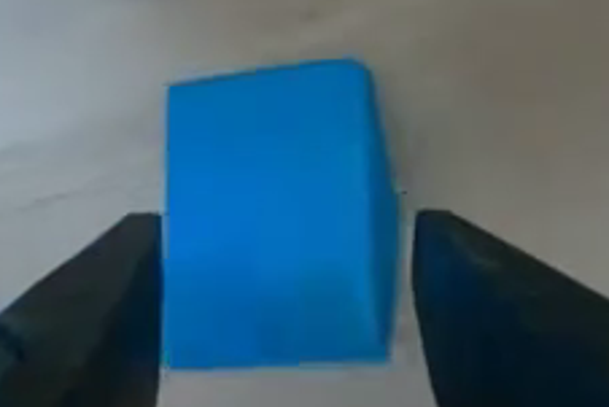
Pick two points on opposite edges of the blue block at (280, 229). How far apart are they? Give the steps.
Actual size ≈ 4.0 cm
Endpoints: (280, 66), (280, 365)
Size in pixels = 365 − 66 = 299 px
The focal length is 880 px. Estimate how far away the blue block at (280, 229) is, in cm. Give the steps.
Distance = focal length × actual size / size in pixels = 880 × 4.0 / 299 = 11.8 cm
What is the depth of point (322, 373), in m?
0.15
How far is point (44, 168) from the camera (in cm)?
14.3
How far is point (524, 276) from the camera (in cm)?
8.6
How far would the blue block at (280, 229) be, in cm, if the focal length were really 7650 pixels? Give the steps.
Distance = focal length × actual size / size in pixels = 7650 × 4.0 / 299 = 102.3 cm
